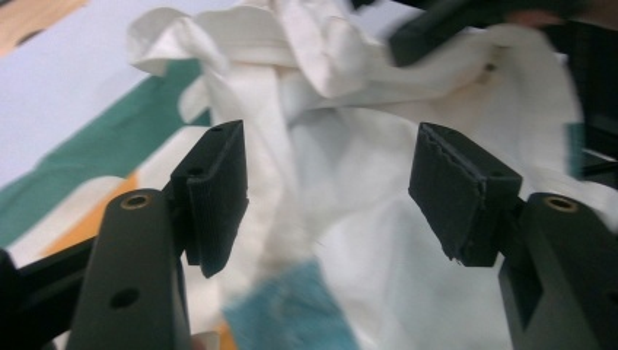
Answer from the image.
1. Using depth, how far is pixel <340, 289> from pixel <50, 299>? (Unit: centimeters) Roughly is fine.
Just about 14 cm.
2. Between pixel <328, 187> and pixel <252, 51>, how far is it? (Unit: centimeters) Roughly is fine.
Roughly 12 cm in a straight line.
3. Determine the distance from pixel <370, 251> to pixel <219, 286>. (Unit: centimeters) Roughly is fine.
They're about 9 cm apart.
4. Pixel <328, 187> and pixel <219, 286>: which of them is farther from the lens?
Pixel <328, 187>, by depth.
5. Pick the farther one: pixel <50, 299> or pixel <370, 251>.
My answer is pixel <370, 251>.
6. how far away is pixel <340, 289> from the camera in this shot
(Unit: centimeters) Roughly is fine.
Somewhere near 18 cm.
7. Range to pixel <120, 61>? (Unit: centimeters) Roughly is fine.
Looks like 30 cm.
